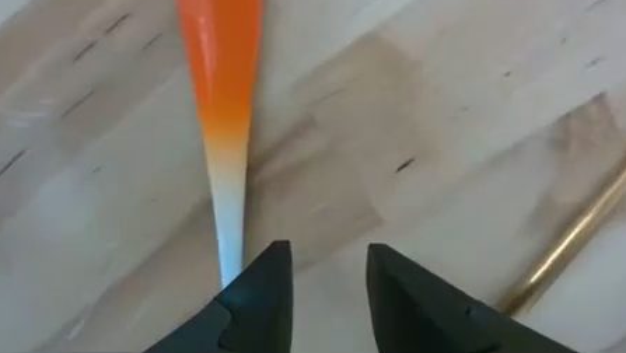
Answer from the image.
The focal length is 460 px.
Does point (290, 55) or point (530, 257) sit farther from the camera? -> point (530, 257)
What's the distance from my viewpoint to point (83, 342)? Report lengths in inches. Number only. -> 5.0
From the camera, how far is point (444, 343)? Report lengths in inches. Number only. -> 2.6
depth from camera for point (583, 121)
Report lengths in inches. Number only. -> 4.5
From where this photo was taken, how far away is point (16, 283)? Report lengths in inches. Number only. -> 4.7
